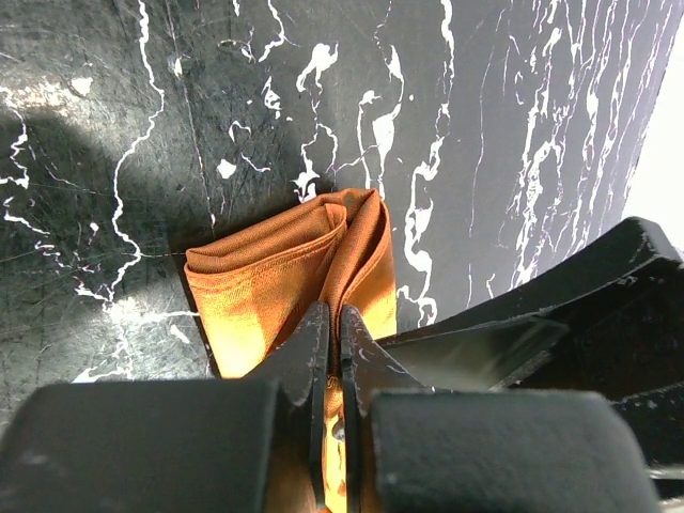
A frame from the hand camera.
- What's the sideways correction so the jaws line up with the cloth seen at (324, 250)? [inches] Tell me briefly.
- From here, 0.2 inches to the left.
- Find the distance between the cloth and the camera. [inches] Answer in a sentence.
- The cloth sits about 6.2 inches away.
